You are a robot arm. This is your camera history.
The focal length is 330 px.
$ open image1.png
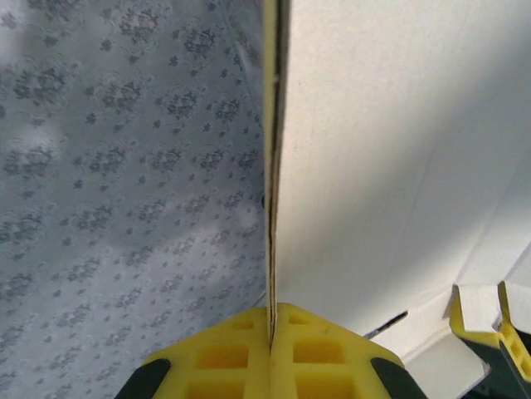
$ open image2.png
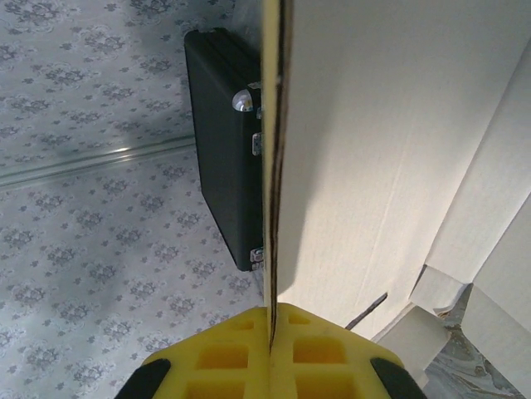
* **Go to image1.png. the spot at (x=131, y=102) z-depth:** 413 mm
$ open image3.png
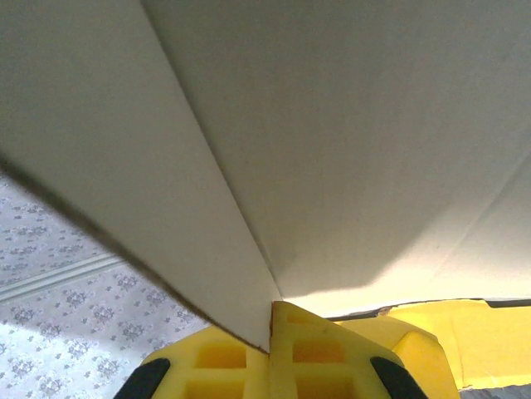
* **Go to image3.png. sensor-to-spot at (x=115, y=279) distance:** 790 mm
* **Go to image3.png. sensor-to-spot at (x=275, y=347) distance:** 68 mm
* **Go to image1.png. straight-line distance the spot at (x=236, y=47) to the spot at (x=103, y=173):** 250 mm
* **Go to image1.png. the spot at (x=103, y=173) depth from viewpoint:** 431 mm
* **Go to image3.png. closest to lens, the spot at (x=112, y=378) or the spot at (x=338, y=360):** The spot at (x=338, y=360)
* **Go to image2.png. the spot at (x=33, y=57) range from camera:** 421 mm
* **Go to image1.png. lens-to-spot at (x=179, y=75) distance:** 440 mm
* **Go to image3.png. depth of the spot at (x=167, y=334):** 722 mm
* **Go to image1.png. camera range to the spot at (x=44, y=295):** 452 mm
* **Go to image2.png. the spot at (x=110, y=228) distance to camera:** 683 mm
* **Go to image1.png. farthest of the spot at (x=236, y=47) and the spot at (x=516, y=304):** The spot at (x=236, y=47)
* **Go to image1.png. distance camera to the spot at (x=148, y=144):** 457 mm
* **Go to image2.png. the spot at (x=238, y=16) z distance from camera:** 409 mm
